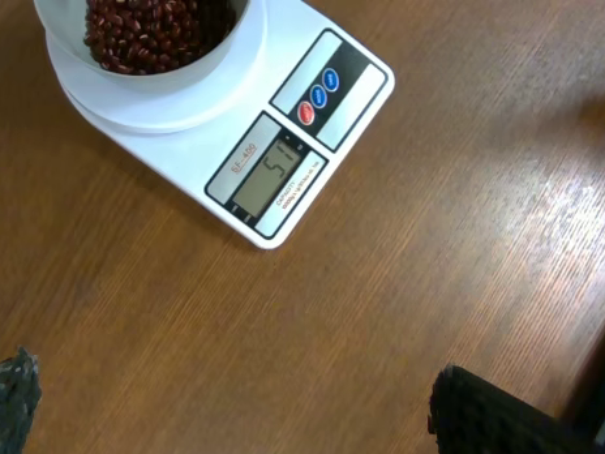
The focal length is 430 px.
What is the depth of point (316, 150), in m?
0.284
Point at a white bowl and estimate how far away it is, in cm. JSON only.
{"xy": [60, 20], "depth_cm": 24.0}
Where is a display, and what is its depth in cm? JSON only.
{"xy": [277, 165], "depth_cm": 28.2}
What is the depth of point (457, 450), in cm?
9.0
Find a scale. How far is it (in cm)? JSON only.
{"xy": [248, 135], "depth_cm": 28.0}
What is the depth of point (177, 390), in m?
0.284
